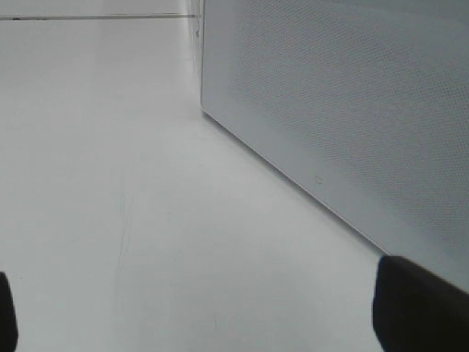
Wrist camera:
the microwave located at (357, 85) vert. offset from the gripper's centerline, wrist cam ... up by 0.02 metres
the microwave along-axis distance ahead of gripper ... 0.25 metres
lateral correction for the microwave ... right by 0.13 metres
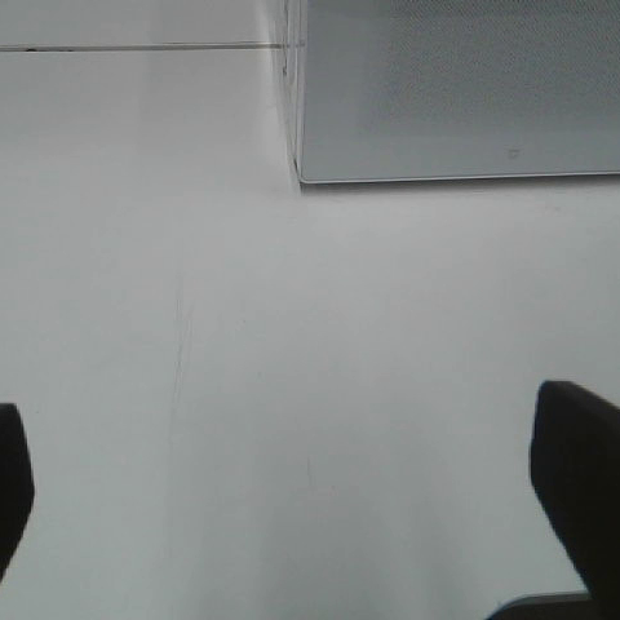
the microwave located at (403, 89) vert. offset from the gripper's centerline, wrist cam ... up by 0.04 metres
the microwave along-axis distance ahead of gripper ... 0.38 metres
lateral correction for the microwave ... right by 0.09 metres
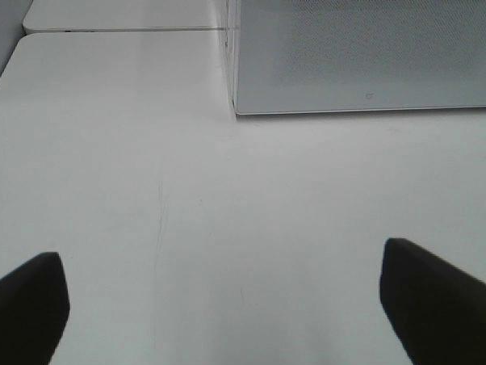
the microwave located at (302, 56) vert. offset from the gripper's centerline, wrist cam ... up by 0.04 metres
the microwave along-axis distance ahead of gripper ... 0.38 metres
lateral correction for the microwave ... right by 0.09 metres
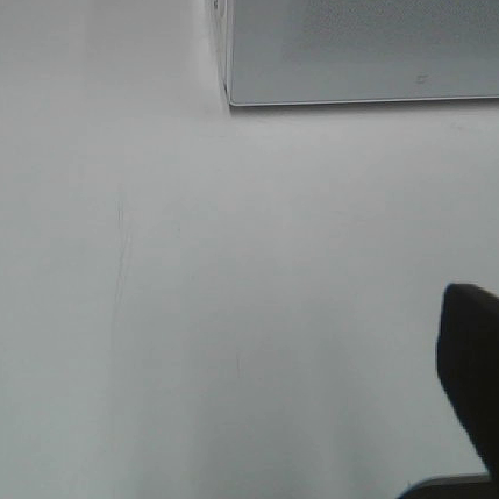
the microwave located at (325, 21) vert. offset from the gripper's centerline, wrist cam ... up by 0.04 metres
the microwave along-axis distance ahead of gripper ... 0.38 metres
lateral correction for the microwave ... right by 0.09 metres
